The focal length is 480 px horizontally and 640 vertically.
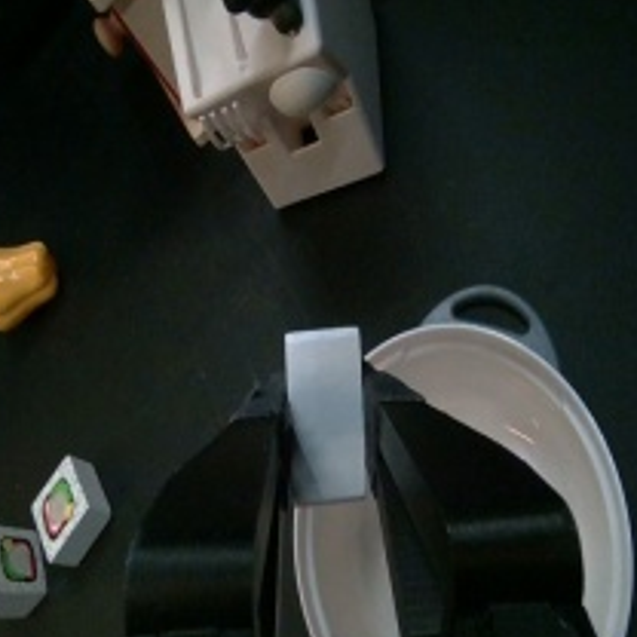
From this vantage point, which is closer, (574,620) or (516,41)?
(574,620)

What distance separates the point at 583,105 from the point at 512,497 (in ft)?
0.769

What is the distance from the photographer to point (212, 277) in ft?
1.063

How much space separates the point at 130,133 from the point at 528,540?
42.2 centimetres

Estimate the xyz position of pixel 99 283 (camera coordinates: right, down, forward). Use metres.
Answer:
(-0.172, -0.021, 0.371)

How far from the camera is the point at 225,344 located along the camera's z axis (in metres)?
0.302

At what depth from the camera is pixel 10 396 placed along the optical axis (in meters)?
0.374

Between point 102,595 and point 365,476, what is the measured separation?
235mm

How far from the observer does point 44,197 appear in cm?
44.2

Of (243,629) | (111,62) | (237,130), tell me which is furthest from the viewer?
(111,62)

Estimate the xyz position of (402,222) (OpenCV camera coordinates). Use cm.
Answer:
(4.8, -4.1, 27.8)

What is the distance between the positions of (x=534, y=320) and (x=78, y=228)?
1.200 ft

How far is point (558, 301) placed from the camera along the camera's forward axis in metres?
0.230

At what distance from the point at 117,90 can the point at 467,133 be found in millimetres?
329

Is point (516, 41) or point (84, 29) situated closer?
point (516, 41)

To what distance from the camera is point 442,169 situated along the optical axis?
279 mm

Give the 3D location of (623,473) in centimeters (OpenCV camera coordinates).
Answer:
(12.5, 4.8, 19.9)

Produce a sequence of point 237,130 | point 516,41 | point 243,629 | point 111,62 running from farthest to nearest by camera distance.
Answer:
point 111,62, point 516,41, point 237,130, point 243,629

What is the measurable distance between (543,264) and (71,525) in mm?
286

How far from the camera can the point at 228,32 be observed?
21.2 cm

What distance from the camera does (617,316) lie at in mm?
218

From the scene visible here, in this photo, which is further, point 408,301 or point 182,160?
point 182,160

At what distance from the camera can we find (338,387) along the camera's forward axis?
12.4 cm
